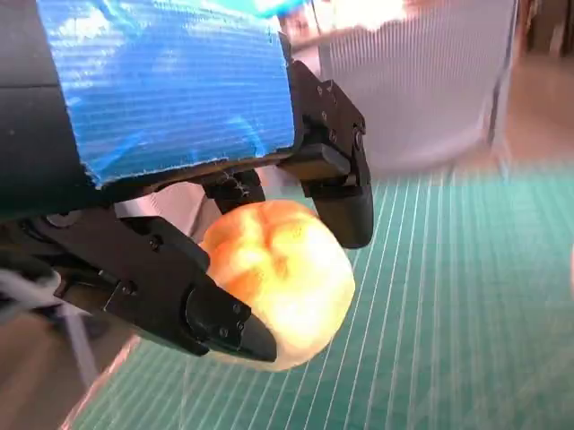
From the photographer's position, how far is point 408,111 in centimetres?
86.1

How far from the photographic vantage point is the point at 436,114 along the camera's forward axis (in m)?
0.868

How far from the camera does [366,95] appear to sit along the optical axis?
85.4 centimetres

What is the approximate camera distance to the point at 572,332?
0.236m

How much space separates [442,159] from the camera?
952 millimetres

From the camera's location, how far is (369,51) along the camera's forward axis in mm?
795

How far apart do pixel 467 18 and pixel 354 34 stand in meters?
0.236

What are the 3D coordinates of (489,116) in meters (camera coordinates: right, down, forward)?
(0.522, -0.258, 0.894)

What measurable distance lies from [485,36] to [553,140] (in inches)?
41.46

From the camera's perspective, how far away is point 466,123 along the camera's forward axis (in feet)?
2.923

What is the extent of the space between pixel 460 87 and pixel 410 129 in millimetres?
146

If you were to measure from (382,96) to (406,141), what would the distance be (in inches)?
5.51

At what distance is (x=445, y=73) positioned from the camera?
0.815m

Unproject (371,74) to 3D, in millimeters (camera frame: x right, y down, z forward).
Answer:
(203, -336, 826)

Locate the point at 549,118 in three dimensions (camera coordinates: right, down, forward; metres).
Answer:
(1.272, -0.477, 1.680)

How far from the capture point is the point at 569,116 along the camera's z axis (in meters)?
1.634

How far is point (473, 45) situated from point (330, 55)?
0.315 metres

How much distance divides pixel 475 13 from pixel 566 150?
1.040 metres
